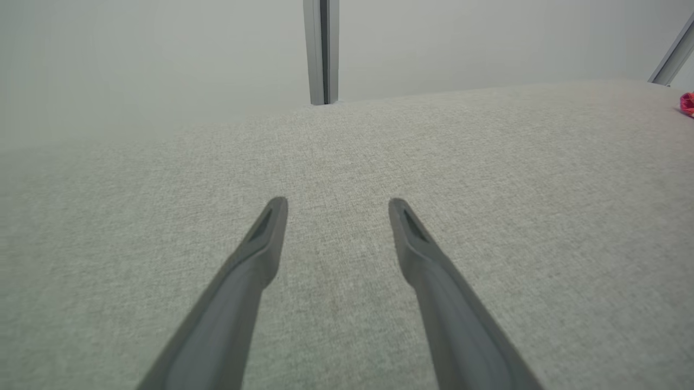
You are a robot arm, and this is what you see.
When you look at this photo, can you tell me which of the two, pixel <267, 369> or pixel <394, 184>, is positioned farther away from the camera that took it? -> pixel <394, 184>
From the camera, how far is pixel <537, 138> in cm? -> 22.7
Measure how far pixel <537, 138> and pixel <355, 254> are from each other. Use cm. -> 19.9
What's the camera depth reading for pixel <355, 254> in cm? -> 13.9
How far is pixel <393, 151> away from pixel <542, 365> in cm? -> 15.4
What distance is there between pixel <267, 369> and pixel <362, 311> in cm? -> 4.4
Of pixel <362, 311> and pixel <393, 151>, which lies nearer to the camera? -> pixel <362, 311>
How far off is pixel <542, 365> from whoever took this picture in cm? -> 10.2
